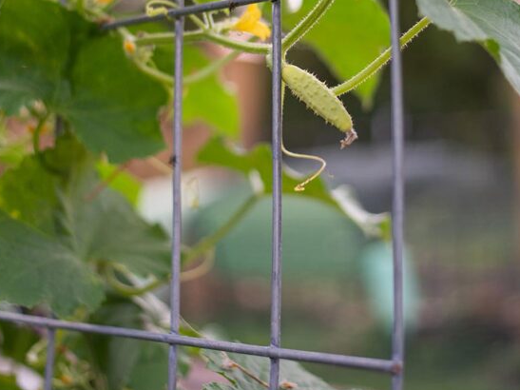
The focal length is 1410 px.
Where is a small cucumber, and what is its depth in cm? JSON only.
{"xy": [319, 99], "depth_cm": 67.2}
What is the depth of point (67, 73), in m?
0.855
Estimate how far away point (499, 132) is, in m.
3.814
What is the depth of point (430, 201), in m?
3.669
